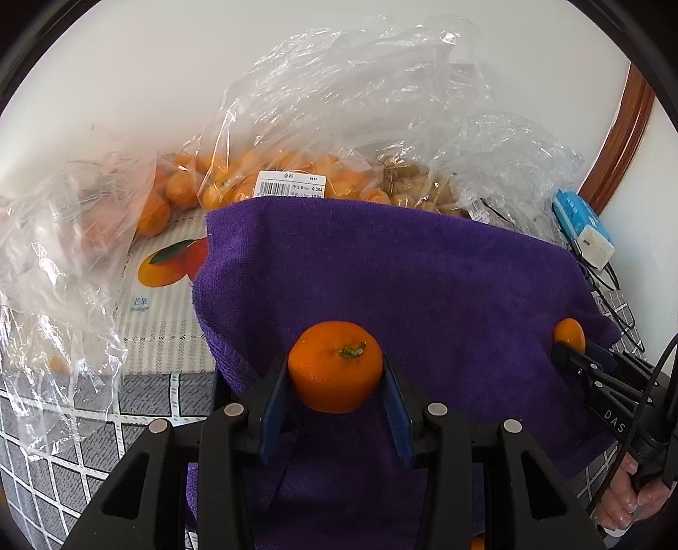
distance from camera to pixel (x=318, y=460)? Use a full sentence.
From the viewpoint of this photo, pixel (x=318, y=460) is 0.110 m away.
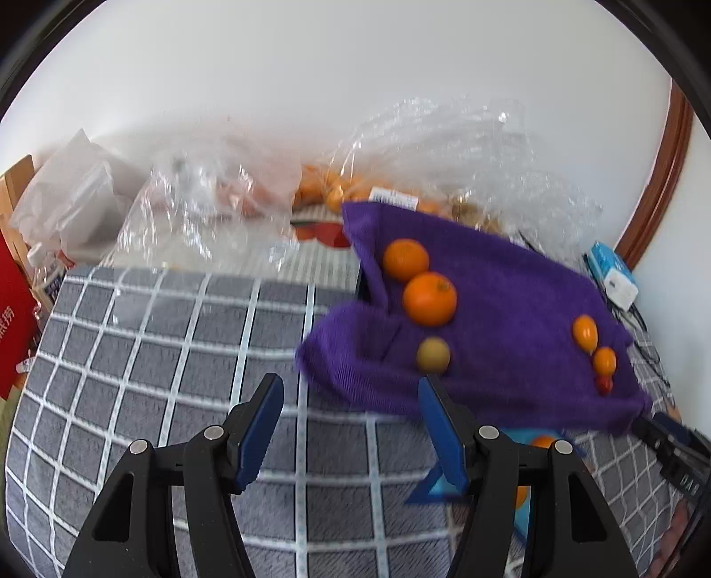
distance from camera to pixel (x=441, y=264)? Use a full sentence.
From the viewpoint of this photo, pixel (x=441, y=264) is 0.270 m away.
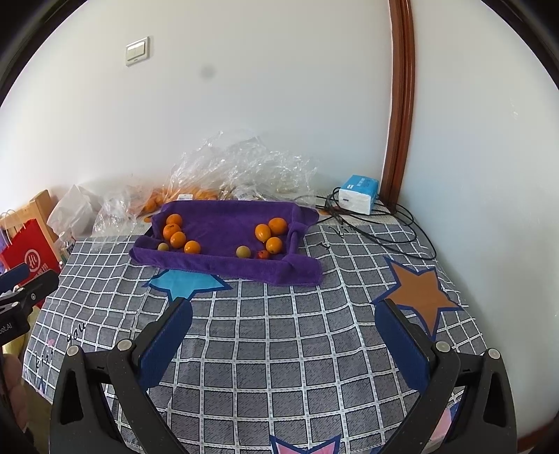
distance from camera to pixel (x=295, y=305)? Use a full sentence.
From the viewpoint of this photo, pixel (x=295, y=305) is 0.317 m away.
